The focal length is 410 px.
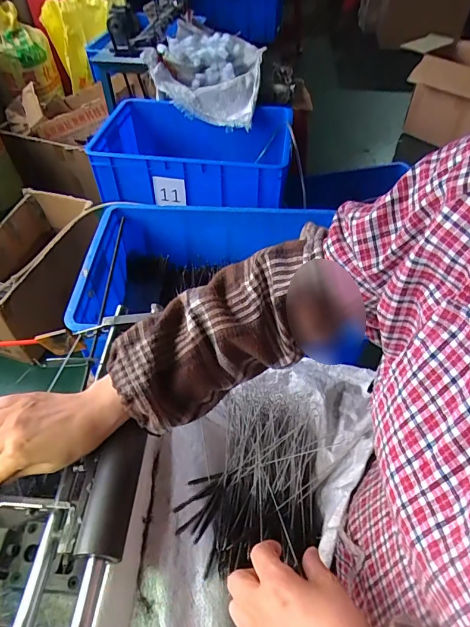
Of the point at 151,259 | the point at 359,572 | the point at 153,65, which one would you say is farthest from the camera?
the point at 153,65

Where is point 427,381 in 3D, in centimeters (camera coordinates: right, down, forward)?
(13.0, 4.6, 28.0)

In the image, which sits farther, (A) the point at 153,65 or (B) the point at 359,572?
(A) the point at 153,65

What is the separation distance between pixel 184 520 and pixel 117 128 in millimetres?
1259

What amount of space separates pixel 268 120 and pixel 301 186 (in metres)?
0.284

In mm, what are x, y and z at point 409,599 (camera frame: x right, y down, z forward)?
(142, 232, 335)

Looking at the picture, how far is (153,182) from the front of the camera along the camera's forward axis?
1237 mm

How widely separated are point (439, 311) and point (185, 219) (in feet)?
2.813

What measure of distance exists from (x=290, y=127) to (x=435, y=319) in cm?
123.0

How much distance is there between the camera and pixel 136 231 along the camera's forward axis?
1.032 m

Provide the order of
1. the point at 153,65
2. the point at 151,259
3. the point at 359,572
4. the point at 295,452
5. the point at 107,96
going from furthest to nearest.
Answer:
the point at 107,96 > the point at 153,65 > the point at 151,259 > the point at 295,452 > the point at 359,572

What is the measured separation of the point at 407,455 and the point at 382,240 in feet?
0.536

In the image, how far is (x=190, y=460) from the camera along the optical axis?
1.716ft

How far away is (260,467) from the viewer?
0.499m

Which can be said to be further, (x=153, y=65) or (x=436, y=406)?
(x=153, y=65)

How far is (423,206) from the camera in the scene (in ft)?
0.950

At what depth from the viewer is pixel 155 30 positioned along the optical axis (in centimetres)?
145.2

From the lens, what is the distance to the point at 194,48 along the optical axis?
148.8cm

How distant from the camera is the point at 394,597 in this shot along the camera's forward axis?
0.350 m

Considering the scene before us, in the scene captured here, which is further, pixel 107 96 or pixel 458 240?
pixel 107 96

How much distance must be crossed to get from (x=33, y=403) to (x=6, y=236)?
1.171 metres

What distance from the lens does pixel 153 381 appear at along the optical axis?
408 mm

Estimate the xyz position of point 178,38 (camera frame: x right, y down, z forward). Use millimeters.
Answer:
(-205, -1004, 1506)
